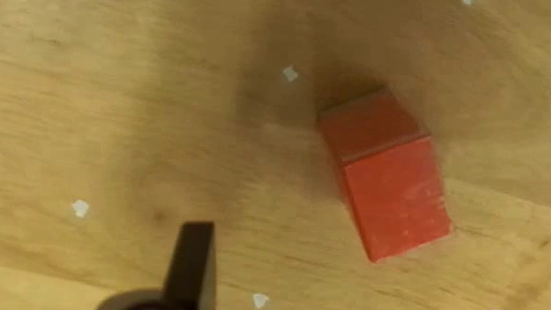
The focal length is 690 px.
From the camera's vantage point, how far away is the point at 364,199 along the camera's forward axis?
0.189 metres

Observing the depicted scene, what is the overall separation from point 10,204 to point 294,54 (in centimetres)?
10.3

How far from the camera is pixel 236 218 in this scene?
0.234m

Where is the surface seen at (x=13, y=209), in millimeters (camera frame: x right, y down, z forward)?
(-85, 18, 222)

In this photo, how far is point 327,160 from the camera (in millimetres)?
227

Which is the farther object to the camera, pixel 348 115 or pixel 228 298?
pixel 228 298

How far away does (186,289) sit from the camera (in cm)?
12.4

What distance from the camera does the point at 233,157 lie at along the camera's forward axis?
8.86 inches

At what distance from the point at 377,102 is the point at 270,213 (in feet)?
0.177

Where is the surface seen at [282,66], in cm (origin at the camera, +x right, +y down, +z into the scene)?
(0.2, -2.7, 21.4)

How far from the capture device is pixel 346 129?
20.3cm

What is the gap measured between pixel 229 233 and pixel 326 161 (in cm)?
4.2

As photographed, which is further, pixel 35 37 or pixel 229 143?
pixel 229 143

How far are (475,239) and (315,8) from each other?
106 millimetres

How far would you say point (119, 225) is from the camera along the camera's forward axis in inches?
9.04

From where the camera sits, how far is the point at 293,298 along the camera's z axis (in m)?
0.251

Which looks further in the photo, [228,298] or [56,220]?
[228,298]
